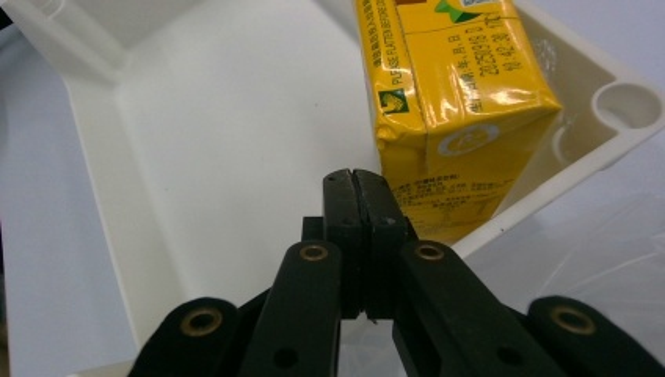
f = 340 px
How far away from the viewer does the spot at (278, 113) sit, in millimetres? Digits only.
222
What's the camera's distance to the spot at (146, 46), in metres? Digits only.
0.276
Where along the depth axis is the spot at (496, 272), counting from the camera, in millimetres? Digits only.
160
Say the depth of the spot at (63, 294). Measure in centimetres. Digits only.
21.0
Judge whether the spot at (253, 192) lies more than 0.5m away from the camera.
no
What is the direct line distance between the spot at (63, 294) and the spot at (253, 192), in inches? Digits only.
5.3
